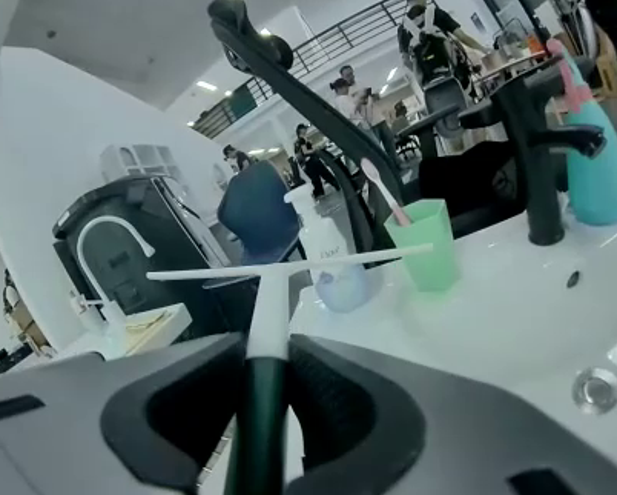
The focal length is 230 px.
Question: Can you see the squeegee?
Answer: Yes.

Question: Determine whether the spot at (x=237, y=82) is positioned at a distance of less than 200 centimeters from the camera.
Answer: No.

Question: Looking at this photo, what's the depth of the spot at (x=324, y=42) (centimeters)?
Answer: 424.7

